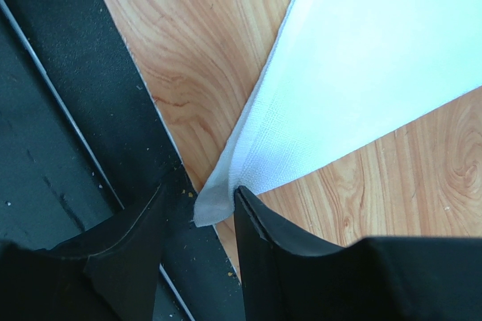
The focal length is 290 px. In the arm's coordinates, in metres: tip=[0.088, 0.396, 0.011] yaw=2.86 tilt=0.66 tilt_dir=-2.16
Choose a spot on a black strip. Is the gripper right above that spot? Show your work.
Black strip: pixel (38, 100)
Spot straight below the gripper: (198, 192)
Offset right in the picture ≈ -0.068 m
Offset up in the picture ≈ 0.049 m
Picture right, in the arm's axes = (cos(yaw), sin(yaw)) = (cos(2.86), sin(2.86)) = (-0.961, 0.278)
Picture up, in the arm's axes = (-sin(yaw), cos(yaw)) = (-0.278, -0.961)
Move = offset right · picture right + offset up · picture up = -0.068 · (-0.961, 0.278) + 0.049 · (-0.278, -0.961) = (0.052, -0.066) m
Target = tip + move = (0.088, 0.396) + (0.052, -0.066) = (0.140, 0.330) m
Distance to move = √(0.052² + (-0.066)²) = 0.084 m
Lined up (within 0.02 m)? 0.084 ≥ 0.02, so no
